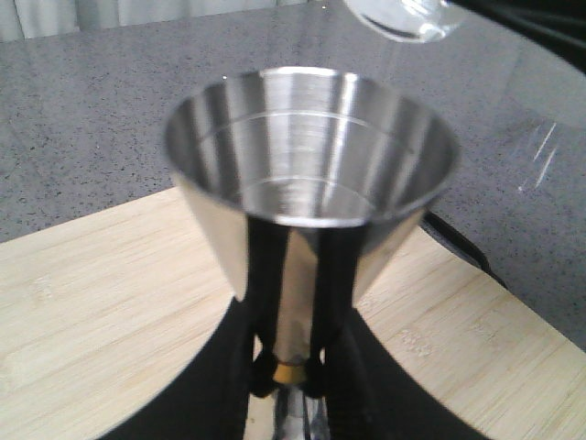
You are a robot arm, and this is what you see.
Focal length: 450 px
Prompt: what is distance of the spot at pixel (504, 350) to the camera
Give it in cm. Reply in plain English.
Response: Around 26.2 centimeters.

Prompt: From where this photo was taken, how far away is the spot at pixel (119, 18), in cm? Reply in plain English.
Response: Somewhere near 56.5 centimeters.

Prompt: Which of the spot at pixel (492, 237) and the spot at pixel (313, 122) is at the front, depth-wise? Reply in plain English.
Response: Pretty sure it's the spot at pixel (313, 122).

